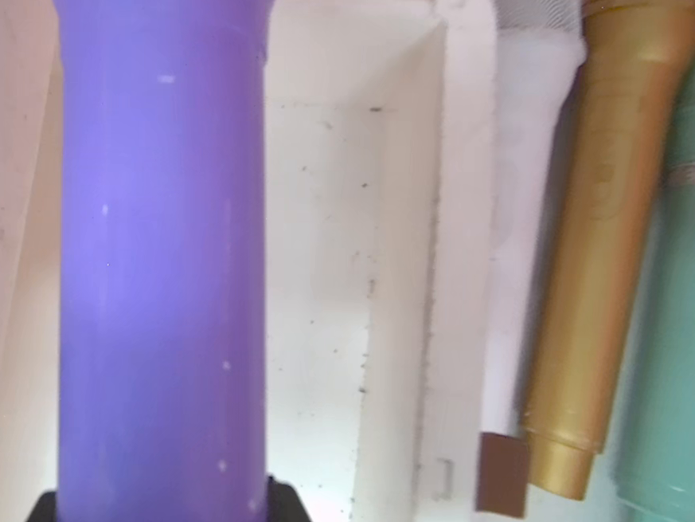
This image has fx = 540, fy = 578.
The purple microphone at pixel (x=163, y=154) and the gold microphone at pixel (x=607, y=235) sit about 10.1 inches from each other.
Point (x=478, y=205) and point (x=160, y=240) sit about 4.4 inches from each other.
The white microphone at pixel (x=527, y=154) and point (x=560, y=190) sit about 1.4 inches from each other.
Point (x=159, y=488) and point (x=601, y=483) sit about 11.2 inches from each other.
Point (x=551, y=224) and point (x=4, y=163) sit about 10.1 inches from each other.
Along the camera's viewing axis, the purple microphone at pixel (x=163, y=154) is 2.6 inches out.
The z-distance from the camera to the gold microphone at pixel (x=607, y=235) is 11.3 inches.
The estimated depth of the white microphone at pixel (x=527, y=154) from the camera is 11.1 inches.
